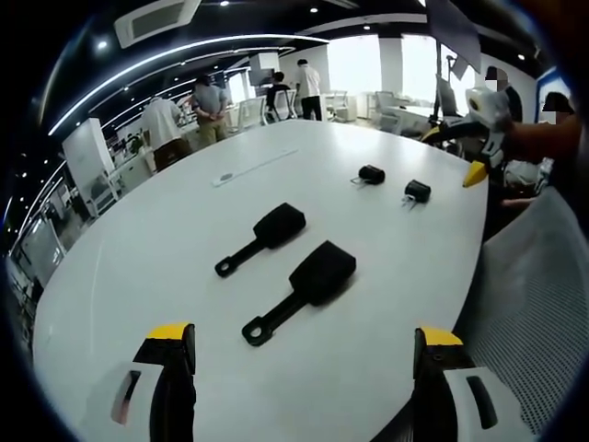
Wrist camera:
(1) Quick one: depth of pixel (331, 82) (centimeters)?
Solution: 362.3 centimeters
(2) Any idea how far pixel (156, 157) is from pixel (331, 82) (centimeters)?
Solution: 410.3 centimeters
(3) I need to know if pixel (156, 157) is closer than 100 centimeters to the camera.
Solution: no
